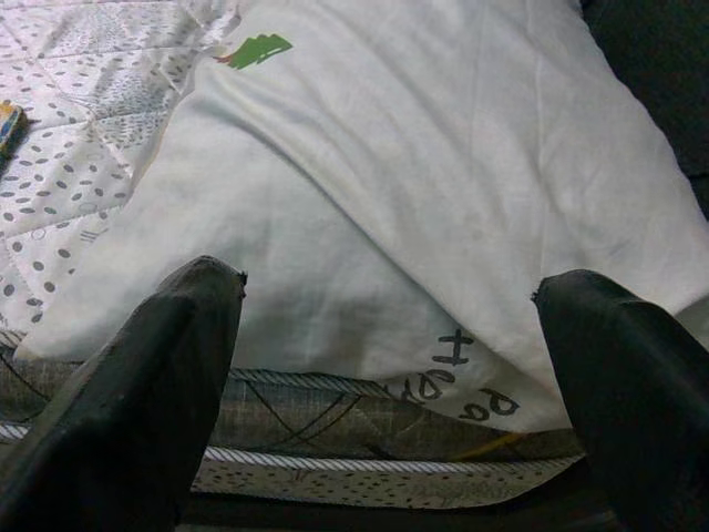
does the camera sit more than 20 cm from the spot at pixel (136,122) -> yep
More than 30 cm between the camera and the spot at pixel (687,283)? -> nope
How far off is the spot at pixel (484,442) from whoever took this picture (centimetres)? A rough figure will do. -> 33
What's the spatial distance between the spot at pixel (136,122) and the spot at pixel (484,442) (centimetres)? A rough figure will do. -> 40
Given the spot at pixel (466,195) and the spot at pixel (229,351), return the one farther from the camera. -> spot at pixel (466,195)
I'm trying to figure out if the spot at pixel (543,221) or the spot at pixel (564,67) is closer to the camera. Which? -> spot at pixel (543,221)
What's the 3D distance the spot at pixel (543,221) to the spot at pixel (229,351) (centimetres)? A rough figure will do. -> 17
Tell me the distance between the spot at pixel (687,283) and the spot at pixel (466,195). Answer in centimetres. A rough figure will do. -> 11
